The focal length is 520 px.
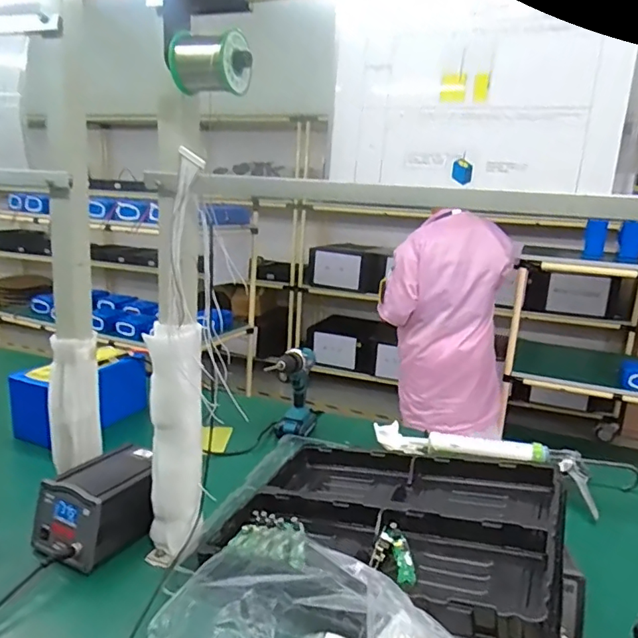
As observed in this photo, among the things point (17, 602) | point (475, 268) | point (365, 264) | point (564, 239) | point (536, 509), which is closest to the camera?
point (17, 602)

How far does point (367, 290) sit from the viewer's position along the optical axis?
2934 mm

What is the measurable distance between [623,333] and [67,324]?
8.524ft

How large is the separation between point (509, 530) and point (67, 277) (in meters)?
0.748

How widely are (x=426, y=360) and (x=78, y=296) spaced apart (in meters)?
1.254

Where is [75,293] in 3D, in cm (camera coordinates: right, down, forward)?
(-38.7, -4.1, 82.3)

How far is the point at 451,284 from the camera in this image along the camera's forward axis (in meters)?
1.716

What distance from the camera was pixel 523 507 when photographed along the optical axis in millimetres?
775

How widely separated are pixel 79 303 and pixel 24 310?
1720 millimetres

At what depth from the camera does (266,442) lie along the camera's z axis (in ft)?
3.765

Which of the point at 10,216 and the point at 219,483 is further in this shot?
the point at 10,216

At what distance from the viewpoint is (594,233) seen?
200.8 centimetres

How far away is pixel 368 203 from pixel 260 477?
7.211 ft

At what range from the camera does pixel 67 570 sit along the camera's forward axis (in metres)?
0.721

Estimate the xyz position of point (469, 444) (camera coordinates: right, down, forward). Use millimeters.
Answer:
(320, 265, 1097)

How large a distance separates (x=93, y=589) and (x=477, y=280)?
4.609 ft

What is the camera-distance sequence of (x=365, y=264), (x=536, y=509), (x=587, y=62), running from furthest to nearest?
(x=365, y=264)
(x=536, y=509)
(x=587, y=62)

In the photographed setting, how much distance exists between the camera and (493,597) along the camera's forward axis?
24.10 inches

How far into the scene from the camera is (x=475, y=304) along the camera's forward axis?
1752 millimetres

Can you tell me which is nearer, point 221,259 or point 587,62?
point 587,62

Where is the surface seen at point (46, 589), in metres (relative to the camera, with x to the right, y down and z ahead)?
(-0.369, 0.367, 0.701)

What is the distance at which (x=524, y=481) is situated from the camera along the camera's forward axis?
0.817 metres

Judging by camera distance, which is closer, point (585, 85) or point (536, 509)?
point (585, 85)
